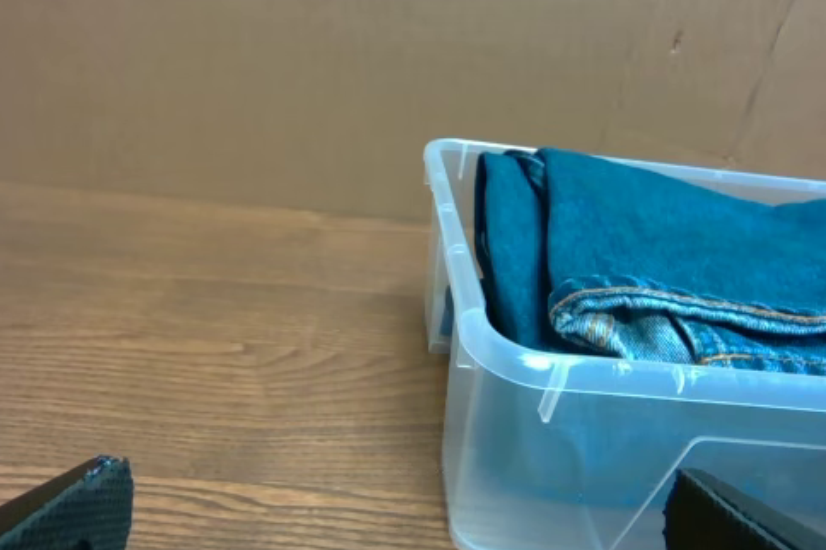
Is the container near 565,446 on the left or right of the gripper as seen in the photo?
I'd say right.

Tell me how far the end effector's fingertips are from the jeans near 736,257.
0.266 meters.

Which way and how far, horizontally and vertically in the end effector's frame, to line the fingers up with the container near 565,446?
You'd move 0.064 meters to the right and 0.072 meters down.

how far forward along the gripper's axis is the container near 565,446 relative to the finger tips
About 0.092 meters along the axis.

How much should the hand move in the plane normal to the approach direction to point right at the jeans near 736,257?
To center the jeans near 736,257 on the tool axis, the gripper moves 0.176 meters to the right and 0.037 meters down.

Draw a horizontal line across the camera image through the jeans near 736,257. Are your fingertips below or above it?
The fingertips appear below the jeans near 736,257 in the camera image.

